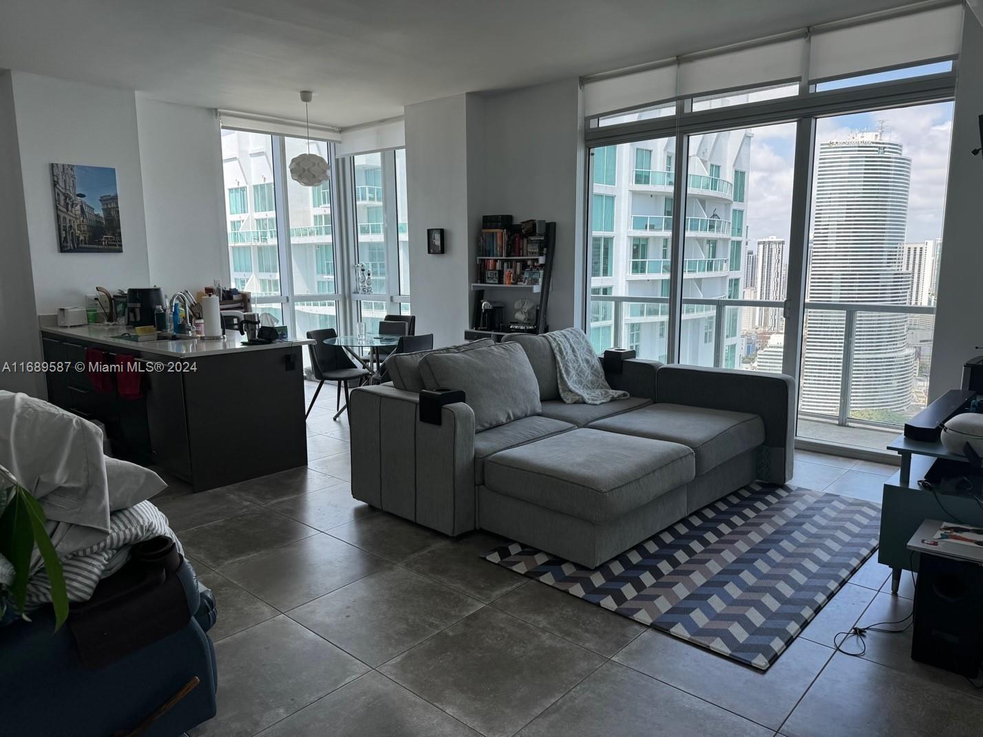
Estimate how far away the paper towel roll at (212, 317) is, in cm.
464.8
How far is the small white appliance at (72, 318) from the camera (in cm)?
552.0
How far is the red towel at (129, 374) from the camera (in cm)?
435.2
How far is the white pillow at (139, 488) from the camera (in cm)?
183.3
